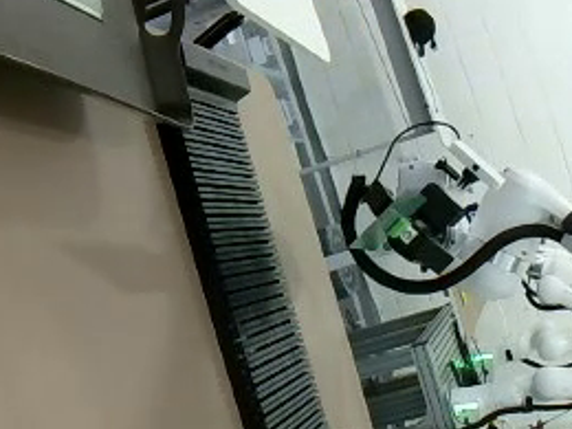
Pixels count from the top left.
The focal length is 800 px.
sensor-to-surface at (190, 287) distance	29.5in
the surface at (533, 194) camera depth	35.1in
lens-to-surface at (465, 128) distance	170.5in
